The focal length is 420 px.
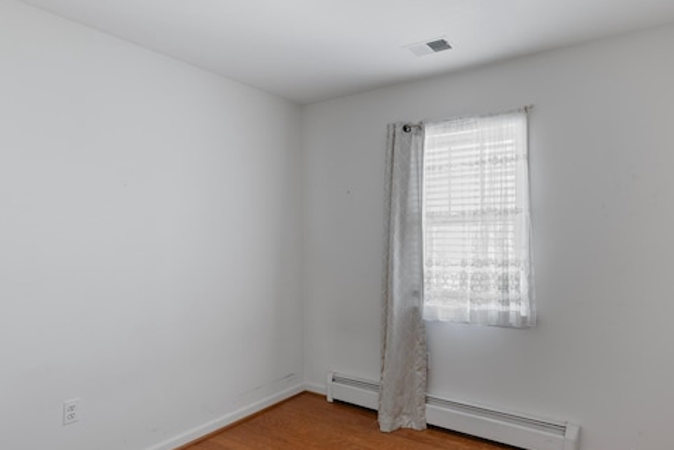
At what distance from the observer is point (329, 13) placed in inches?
86.7

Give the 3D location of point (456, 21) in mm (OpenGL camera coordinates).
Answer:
(637, 1063, -2199)

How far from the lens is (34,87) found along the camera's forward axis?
87.8 inches

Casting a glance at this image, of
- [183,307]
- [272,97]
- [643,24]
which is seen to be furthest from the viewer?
[272,97]

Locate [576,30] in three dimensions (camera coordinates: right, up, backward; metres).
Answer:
(1.30, 1.05, -2.20)

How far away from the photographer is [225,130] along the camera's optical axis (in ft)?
10.2

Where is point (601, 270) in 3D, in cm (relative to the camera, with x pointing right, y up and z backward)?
(152, -26, -223)

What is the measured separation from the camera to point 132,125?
2.60 metres

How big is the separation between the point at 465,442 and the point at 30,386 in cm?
241

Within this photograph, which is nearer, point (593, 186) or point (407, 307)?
point (593, 186)

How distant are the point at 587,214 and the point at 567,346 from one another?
793 millimetres

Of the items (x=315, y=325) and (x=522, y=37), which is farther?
(x=315, y=325)

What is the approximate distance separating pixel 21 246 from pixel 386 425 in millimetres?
2318

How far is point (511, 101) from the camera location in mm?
2592

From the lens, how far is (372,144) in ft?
10.8

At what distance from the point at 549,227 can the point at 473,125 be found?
2.68 feet

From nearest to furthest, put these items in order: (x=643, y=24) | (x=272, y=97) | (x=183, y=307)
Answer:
(x=643, y=24) < (x=183, y=307) < (x=272, y=97)

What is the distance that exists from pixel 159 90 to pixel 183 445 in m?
2.23

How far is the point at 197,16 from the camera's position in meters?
2.29

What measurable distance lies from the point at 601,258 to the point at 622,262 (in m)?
0.11

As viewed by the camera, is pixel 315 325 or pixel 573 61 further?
pixel 315 325

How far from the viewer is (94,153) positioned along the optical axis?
242cm

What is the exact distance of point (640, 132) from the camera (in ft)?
6.99
